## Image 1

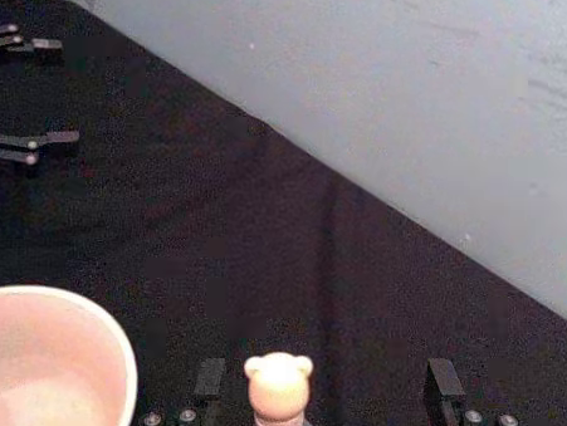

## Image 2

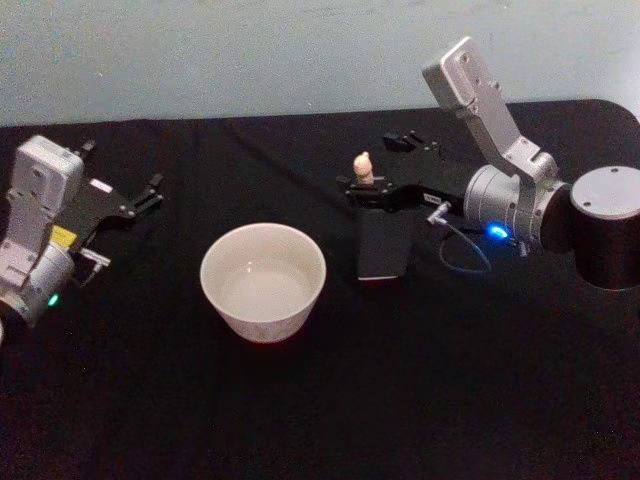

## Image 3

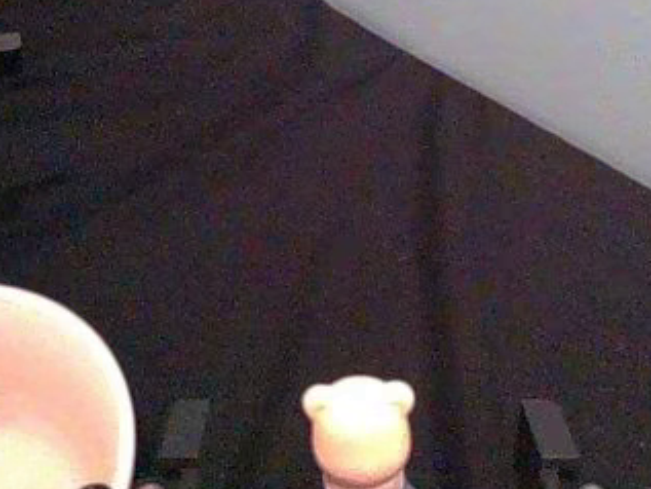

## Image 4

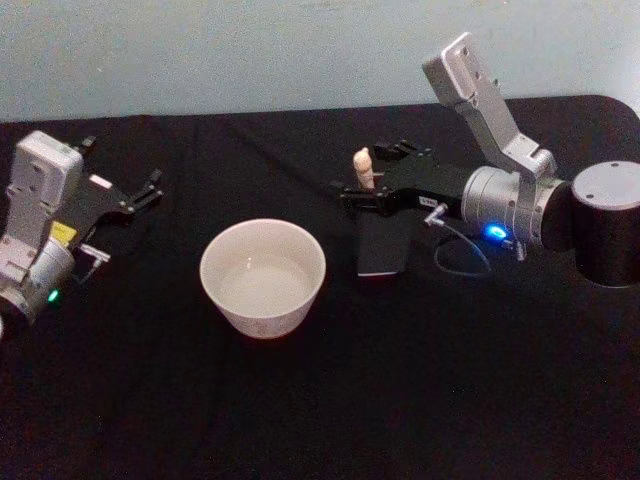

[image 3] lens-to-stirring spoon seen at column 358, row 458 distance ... 14.3 cm
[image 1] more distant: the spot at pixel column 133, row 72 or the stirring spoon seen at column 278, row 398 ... the spot at pixel column 133, row 72
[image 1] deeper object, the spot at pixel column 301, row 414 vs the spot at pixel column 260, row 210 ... the spot at pixel column 260, row 210
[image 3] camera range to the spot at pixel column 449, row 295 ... 37.5 cm
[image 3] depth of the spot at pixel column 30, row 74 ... 47.4 cm
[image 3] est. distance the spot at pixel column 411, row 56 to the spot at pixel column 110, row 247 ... 22.4 cm
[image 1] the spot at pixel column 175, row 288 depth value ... 37.2 cm
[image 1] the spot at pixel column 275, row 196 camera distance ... 46.3 cm
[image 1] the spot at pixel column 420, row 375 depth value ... 33.5 cm
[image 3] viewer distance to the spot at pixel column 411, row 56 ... 49.6 cm
